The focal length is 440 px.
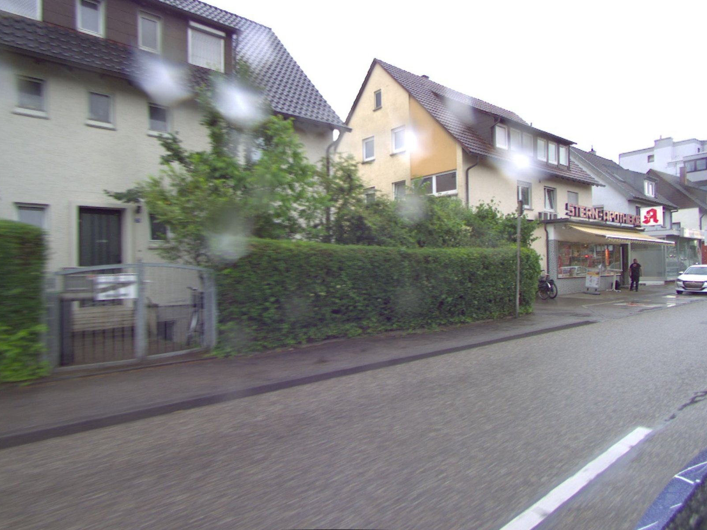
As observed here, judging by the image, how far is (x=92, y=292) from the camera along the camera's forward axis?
5525 millimetres

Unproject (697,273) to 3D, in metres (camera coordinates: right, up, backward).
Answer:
(17.27, -0.39, -22.70)

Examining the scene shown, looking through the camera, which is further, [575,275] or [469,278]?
[575,275]

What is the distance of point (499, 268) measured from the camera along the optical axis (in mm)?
10948

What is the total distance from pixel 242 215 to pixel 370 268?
2570mm

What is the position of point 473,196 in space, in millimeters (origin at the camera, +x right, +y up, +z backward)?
(5238, 2897, -19408)

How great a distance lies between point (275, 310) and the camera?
23.1 feet

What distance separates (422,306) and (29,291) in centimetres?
684

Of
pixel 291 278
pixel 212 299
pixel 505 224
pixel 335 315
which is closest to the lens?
pixel 212 299

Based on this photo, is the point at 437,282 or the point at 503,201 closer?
the point at 437,282

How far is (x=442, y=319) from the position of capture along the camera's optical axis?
996cm

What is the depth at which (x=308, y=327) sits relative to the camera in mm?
7528

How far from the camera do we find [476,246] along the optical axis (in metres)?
11.4

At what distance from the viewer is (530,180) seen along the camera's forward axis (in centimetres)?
2281

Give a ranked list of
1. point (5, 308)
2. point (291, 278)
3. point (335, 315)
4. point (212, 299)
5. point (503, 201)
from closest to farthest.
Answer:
1. point (5, 308)
2. point (212, 299)
3. point (291, 278)
4. point (335, 315)
5. point (503, 201)

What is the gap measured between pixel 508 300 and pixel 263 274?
7.29 metres

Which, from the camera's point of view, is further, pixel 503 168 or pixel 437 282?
pixel 503 168

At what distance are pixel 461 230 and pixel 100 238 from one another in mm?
9271

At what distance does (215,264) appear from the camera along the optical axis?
6536 millimetres

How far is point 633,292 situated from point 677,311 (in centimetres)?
843

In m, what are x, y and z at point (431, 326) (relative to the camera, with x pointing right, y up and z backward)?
(1.69, -1.30, -9.72)

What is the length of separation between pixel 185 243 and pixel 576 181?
2484 cm

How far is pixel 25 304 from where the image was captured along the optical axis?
16.0ft
